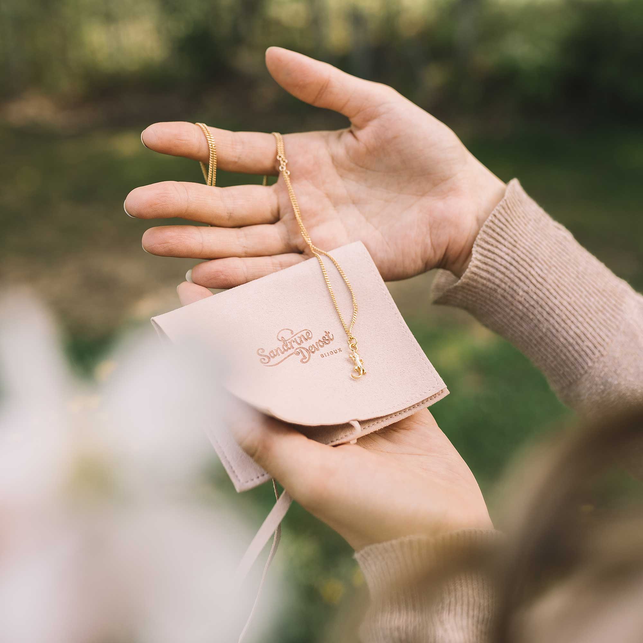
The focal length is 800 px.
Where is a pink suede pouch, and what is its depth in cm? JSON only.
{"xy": [311, 355], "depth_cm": 34.8}
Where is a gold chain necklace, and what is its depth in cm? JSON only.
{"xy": [304, 234], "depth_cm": 38.0}
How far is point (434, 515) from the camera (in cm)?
30.1
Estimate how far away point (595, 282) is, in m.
0.377
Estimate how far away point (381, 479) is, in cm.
30.5
